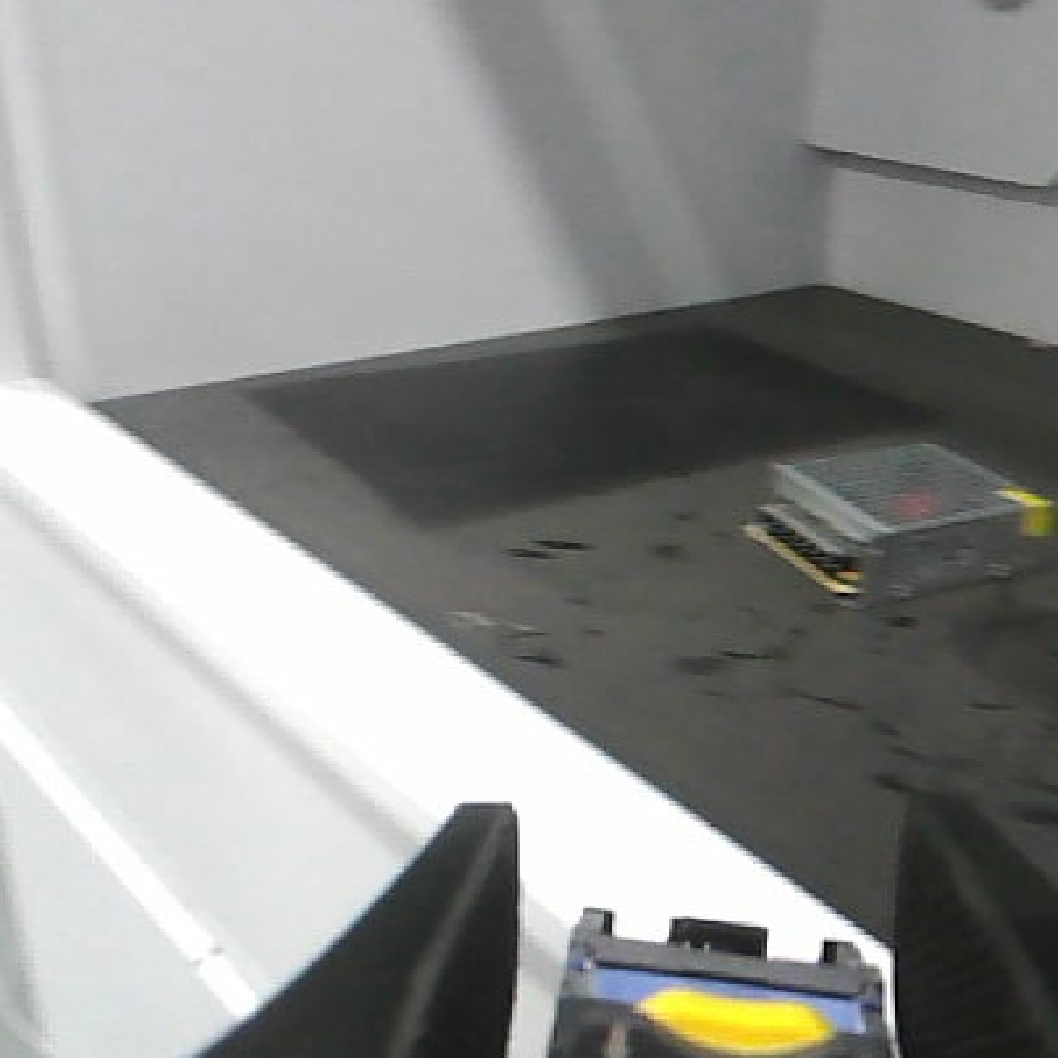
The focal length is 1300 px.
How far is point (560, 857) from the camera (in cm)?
41.6
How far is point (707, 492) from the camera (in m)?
0.76
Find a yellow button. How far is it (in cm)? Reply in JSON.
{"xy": [739, 1025], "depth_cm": 11.1}
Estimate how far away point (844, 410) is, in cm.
91.8
